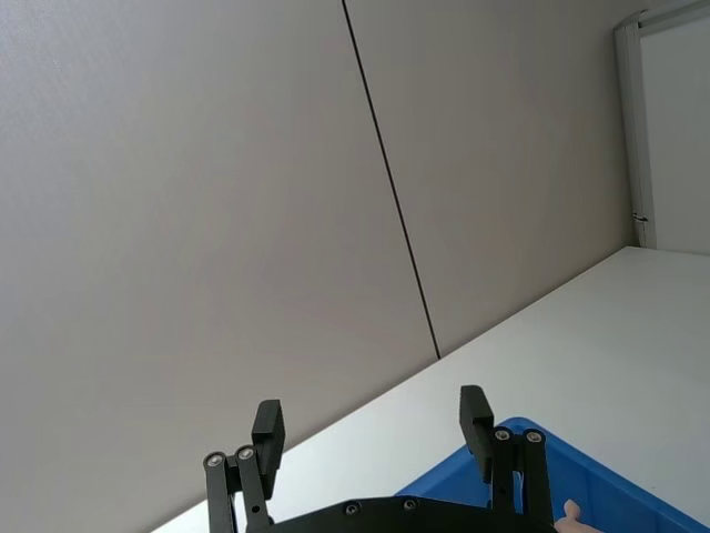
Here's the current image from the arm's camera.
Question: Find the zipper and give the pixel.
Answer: I can't see the zipper here.

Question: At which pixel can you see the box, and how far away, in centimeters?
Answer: x=600, y=489, 29.6cm

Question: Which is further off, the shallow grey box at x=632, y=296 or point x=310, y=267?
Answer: I can't tell, because I don't see any shallow grey box.

